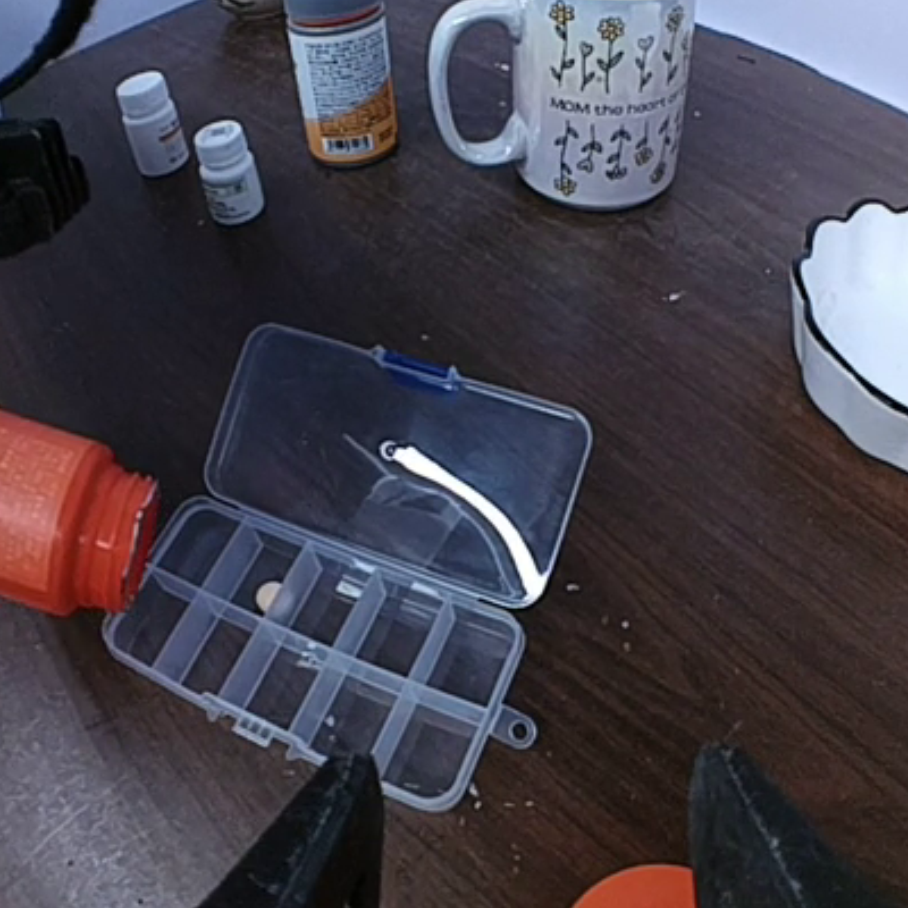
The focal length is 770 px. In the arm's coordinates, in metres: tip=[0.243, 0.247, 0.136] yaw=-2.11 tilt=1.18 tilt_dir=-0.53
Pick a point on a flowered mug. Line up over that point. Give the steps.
Flowered mug: at (593, 12)
Spot straight below the gripper: (541, 889)
Gap right in the picture ≈ 0.029 m
Gap up in the picture ≈ 0.298 m
Picture right, in the arm's axes = (cos(yaw), sin(yaw)) = (cos(-2.11), sin(-2.11)) = (-0.513, -0.858)
Picture up, in the arm's axes = (-sin(yaw), cos(yaw)) = (0.858, -0.513)
Move = gap right × picture right + gap up × picture up = 0.029 × (-0.513, -0.858) + 0.298 × (0.858, -0.513) = (0.241, -0.178) m
New position = tip + move = (0.243, 0.247) + (0.241, -0.178) = (0.484, 0.069) m
Distance to move = √(0.241² + (-0.178)²) = 0.300 m
Already lined up (within 0.02 m)? 0.300 ≥ 0.02, so no
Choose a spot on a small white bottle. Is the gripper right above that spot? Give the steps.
Small white bottle: at (150, 114)
Spot straight below the gripper: (541, 889)
Gap right in the picture ≈ -0.220 m
Gap up in the picture ≈ 0.361 m
Picture right, in the arm's axes = (cos(yaw), sin(yaw)) = (cos(-2.11), sin(-2.11)) = (-0.513, -0.858)
Picture up, in the arm's axes = (-sin(yaw), cos(yaw)) = (0.858, -0.513)
Move = gap right × picture right + gap up × picture up = -0.220 × (-0.513, -0.858) + 0.361 × (0.858, -0.513) = (0.423, 0.004) m
New position = tip + move = (0.243, 0.247) + (0.423, 0.004) = (0.666, 0.251) m
Distance to move = √(0.423² + 0.004²) = 0.423 m
Lined up (within 0.02 m)? 0.423 ≥ 0.02, so no
